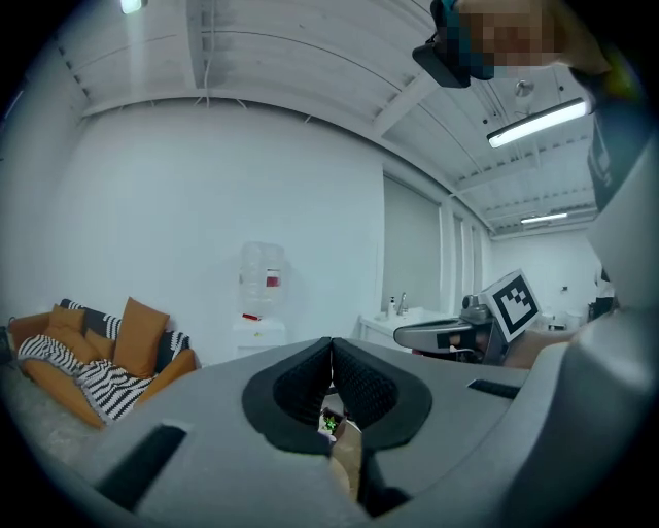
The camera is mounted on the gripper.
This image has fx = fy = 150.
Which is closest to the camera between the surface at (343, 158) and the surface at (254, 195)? The surface at (254, 195).
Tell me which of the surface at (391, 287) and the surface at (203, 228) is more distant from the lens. The surface at (391, 287).
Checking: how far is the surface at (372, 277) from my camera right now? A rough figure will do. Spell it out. One hundred forty-seven centimetres.
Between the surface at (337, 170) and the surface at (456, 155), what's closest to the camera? The surface at (337, 170).
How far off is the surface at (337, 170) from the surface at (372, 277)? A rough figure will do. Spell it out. One hundred ten centimetres.
